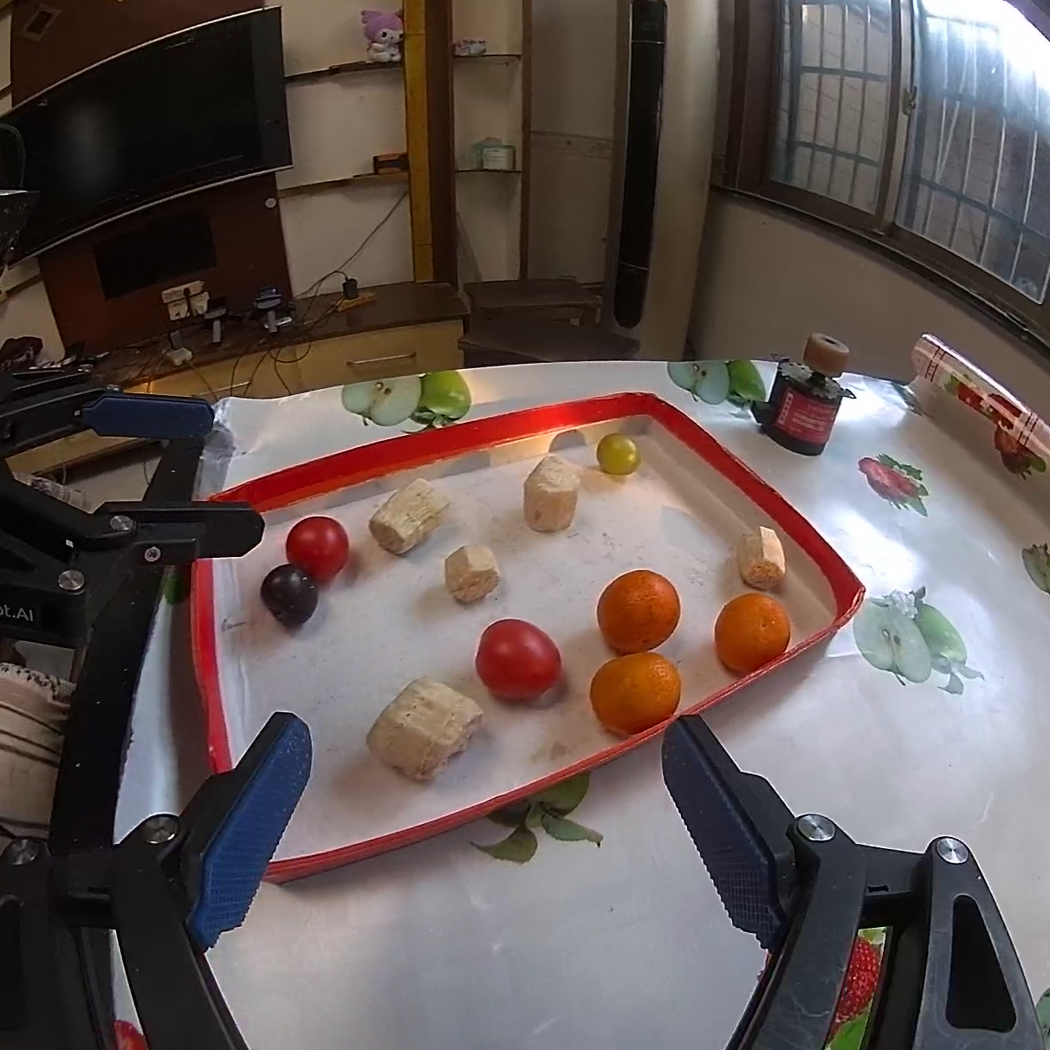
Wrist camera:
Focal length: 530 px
The overall length of the small beige chunk at (554, 486) works out to four centimetres.
The red-rimmed tray sits twenty-four centimetres from the camera.
The beige corn-like chunk at (428, 724) has a width of three centimetres.
Depth-wise, of the small beige chunk at (554, 486) and the beige corn-like chunk at (428, 724), the nearer is the beige corn-like chunk.
Relative to the camera, the cork lid sits at a depth of thirty centimetres.
